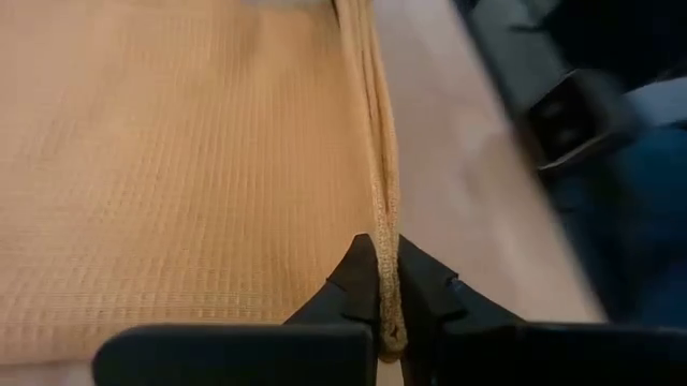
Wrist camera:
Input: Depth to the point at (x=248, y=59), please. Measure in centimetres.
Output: approximately 18.9 centimetres
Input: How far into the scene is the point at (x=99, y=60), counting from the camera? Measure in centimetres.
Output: approximately 16.4 centimetres
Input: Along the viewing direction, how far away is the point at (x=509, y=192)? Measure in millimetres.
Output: approximately 201 millimetres
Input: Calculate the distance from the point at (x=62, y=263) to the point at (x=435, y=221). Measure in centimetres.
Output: approximately 15.5 centimetres
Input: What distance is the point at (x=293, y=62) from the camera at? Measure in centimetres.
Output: approximately 19.4 centimetres
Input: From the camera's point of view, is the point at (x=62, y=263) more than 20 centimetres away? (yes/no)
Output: no
